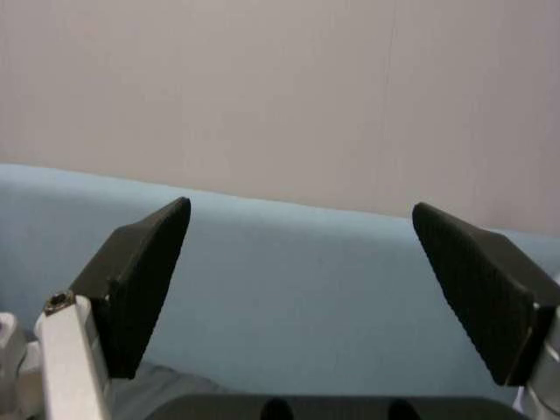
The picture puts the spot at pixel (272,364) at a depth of 708 mm.
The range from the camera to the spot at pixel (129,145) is 859 mm.
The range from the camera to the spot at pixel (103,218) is 812 mm.
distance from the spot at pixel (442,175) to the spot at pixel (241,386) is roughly 648 mm
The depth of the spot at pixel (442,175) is 707 mm.
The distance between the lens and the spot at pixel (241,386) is 729 mm.
